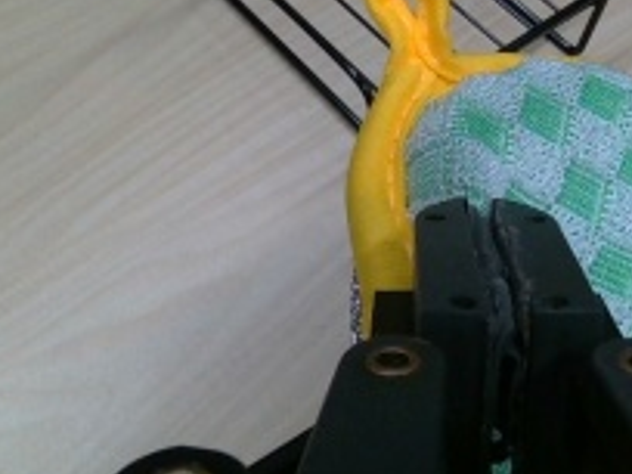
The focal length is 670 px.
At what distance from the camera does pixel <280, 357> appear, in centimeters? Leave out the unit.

23.4

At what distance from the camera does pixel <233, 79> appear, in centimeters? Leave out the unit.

29.0

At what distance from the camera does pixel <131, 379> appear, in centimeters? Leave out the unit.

23.2

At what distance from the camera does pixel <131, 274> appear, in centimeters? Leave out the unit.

25.0

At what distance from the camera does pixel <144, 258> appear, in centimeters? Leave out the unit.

25.3

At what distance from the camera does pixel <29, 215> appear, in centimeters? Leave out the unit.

26.2

